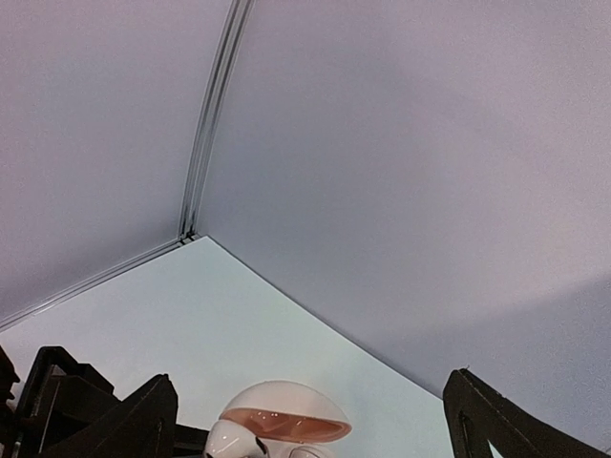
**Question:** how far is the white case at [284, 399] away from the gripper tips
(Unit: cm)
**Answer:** 0.8cm

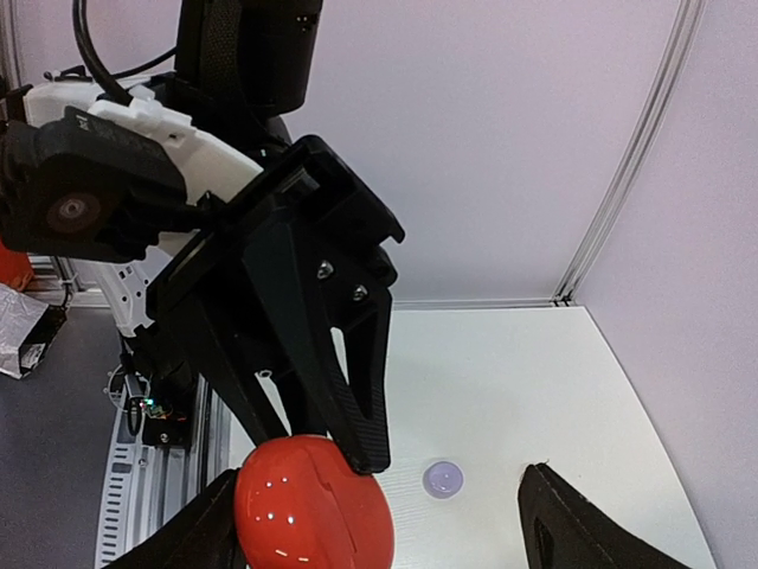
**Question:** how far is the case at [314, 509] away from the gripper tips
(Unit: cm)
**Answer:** 2.0cm

